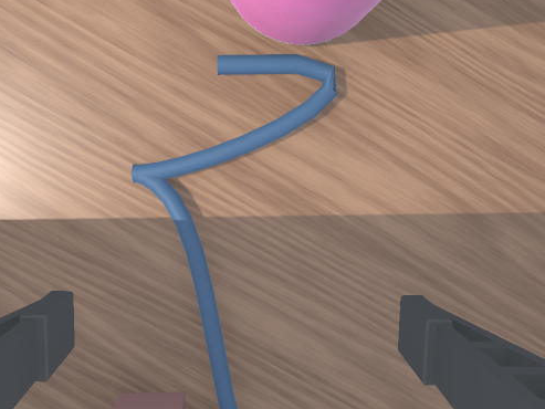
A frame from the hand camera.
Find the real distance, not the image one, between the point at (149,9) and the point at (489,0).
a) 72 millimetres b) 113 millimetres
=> b) 113 millimetres
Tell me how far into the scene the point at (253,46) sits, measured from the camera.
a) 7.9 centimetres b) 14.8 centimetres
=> b) 14.8 centimetres
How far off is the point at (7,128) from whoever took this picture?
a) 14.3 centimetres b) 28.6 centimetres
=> a) 14.3 centimetres
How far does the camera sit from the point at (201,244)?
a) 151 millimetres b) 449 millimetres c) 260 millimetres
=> a) 151 millimetres
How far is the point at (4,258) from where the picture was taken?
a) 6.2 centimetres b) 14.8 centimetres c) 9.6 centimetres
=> b) 14.8 centimetres
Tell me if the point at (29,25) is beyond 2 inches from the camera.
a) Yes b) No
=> a) Yes
